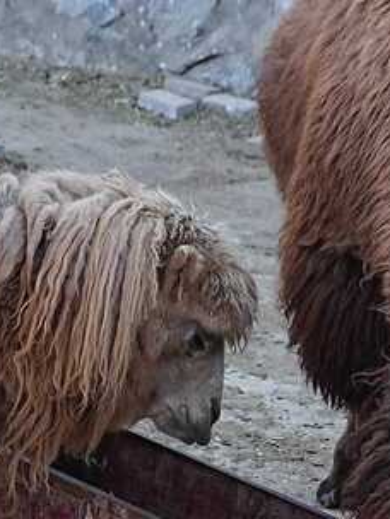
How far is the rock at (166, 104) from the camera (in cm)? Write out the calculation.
Edges: (137, 95), (191, 113)
True span ≈ 34.7 cm
Span in pixels = √((191 - 137)² + (113 - 95)²) = 57 px
Focal length ≈ 1620 px
Distance = focal length × true span / span in pixels = 1620 × 34.7 / 57 = 986.2 cm
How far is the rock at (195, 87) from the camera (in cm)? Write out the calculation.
Edges: (166, 77), (216, 93)
True span ≈ 32.9 cm
Span in pixels = √((216 - 166)² + (93 - 77)²) = 52 px
Distance = focal length × true span / span in pixels = 1620 × 32.9 / 52 = 1025.0 cm
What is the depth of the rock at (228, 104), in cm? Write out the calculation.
Edges: (201, 98), (255, 111)
True span ≈ 34.1 cm
Span in pixels = √((255 - 201)² + (111 - 98)²) = 56 px
Distance = focal length × true span / span in pixels = 1620 × 34.1 / 56 = 986.5 cm
